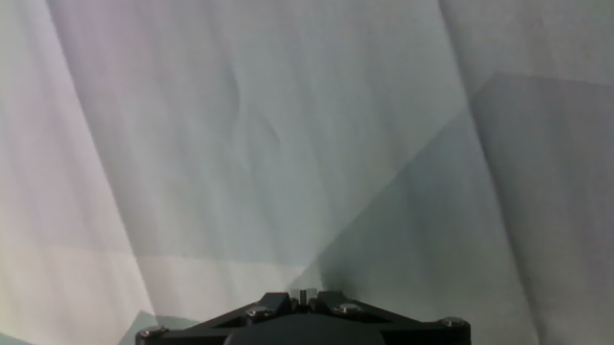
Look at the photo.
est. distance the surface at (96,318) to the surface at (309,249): 15.3 centimetres.
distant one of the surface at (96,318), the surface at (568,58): The surface at (96,318).
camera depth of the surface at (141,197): 29.5 centimetres.
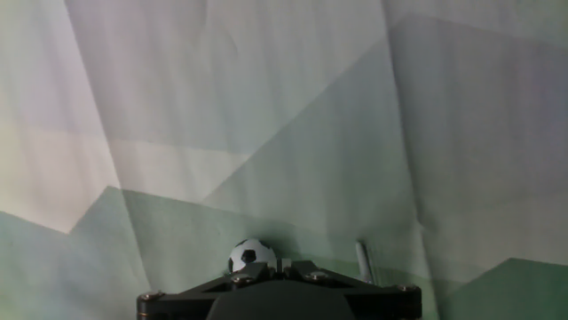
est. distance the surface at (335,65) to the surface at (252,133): 7.7 centimetres.
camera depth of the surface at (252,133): 29.5 centimetres.
